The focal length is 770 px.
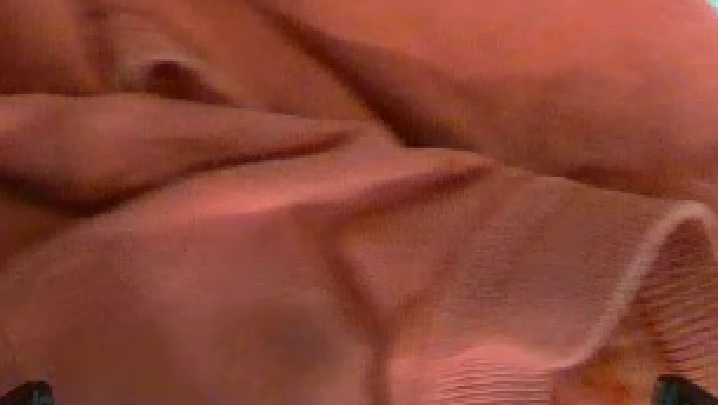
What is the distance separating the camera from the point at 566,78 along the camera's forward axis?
14.5cm

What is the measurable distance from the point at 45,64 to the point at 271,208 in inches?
1.89

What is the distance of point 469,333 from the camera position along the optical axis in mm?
122

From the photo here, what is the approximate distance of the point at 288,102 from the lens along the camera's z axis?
0.15 metres

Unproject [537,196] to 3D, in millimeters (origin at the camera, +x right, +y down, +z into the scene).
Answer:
(30, -1, 129)

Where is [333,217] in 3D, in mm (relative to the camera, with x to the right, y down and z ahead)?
(-4, 2, 132)

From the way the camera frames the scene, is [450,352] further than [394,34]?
No

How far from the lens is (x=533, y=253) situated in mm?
123

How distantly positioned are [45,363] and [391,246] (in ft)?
0.19

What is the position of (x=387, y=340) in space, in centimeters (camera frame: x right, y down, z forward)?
(0.5, 2.3, 12.9)

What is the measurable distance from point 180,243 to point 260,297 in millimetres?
16

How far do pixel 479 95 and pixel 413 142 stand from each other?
1.6cm

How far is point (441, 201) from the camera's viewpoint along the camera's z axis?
0.13m

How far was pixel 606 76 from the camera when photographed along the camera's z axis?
144 mm

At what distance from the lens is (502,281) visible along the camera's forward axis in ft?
0.41

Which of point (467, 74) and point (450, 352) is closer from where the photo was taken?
point (450, 352)

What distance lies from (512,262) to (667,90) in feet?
0.16

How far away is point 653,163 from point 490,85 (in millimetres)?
34

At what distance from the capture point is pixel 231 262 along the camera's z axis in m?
0.13

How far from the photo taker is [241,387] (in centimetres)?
12.6
